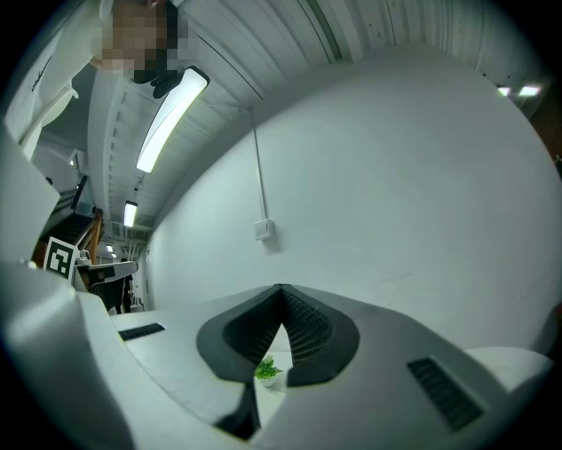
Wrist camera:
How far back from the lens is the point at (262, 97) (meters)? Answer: Judging by eye, the point at (262, 97) is 0.987 metres from the camera.
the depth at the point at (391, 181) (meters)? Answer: The point at (391, 181) appears at a camera distance of 0.409 metres.
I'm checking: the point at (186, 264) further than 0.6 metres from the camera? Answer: yes
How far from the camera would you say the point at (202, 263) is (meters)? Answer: The z-distance from the camera to the point at (202, 263) is 0.978 metres.
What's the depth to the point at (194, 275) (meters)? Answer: The camera is separated from the point at (194, 275) by 1.026 metres.
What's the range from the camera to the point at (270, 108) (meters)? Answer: Seen from the camera, the point at (270, 108) lies at a depth of 0.904 metres.
